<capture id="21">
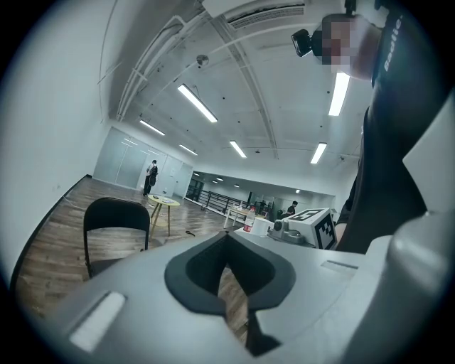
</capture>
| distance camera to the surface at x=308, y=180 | 3.72 m |
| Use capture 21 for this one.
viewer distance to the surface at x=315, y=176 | 3.59 m |
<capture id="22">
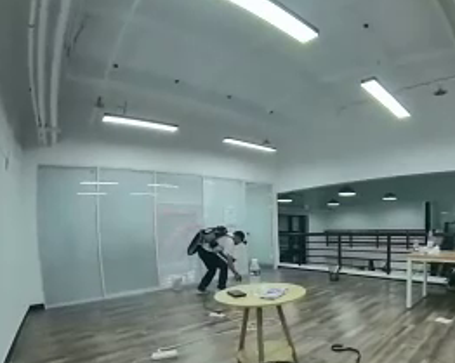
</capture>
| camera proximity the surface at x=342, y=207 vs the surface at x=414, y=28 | the surface at x=414, y=28 |
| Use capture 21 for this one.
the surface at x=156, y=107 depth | 3.44 m |
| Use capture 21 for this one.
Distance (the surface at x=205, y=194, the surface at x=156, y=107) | 4.76 m |
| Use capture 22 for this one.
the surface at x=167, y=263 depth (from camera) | 5.18 m |
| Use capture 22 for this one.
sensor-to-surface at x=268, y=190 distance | 6.56 m |
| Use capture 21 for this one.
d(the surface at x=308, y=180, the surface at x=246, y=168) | 2.73 m |
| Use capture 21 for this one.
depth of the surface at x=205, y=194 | 5.78 m |
